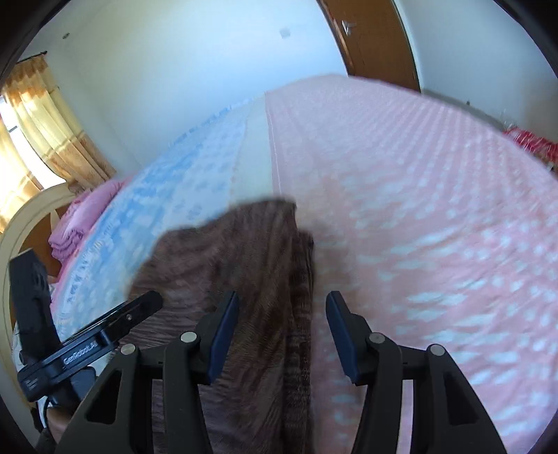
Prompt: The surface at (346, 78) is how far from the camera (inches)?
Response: 24.4 in

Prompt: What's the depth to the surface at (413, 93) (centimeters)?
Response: 34.6 cm

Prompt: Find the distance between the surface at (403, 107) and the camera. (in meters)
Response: 0.296 m

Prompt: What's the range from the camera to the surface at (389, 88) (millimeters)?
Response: 400 mm

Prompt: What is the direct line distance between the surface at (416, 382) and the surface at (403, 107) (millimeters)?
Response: 426 mm

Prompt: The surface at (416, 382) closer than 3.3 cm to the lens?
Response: Nope

